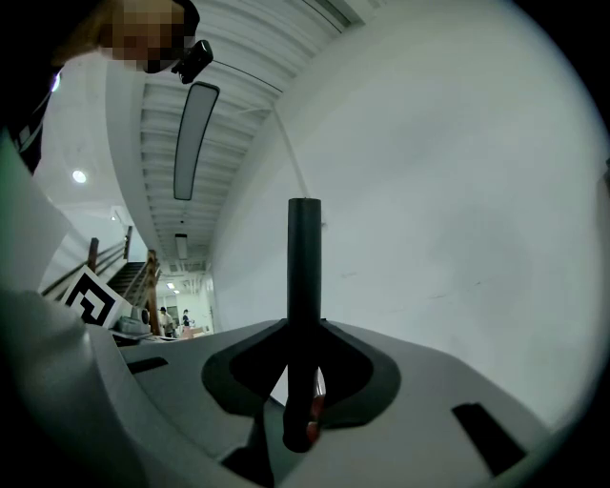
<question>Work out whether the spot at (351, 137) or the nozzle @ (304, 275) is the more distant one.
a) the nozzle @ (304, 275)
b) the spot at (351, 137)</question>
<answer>b</answer>
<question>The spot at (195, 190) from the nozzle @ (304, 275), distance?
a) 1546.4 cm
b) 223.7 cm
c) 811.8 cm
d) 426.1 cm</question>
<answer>b</answer>
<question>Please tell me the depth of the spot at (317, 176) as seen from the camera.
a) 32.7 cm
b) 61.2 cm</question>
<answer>b</answer>
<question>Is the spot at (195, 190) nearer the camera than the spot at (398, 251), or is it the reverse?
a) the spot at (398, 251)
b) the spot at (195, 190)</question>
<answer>a</answer>
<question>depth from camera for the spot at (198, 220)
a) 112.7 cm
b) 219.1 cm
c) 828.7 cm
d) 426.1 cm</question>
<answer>b</answer>
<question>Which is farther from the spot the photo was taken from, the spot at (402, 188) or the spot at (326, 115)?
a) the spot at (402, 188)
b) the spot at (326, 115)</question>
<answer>b</answer>
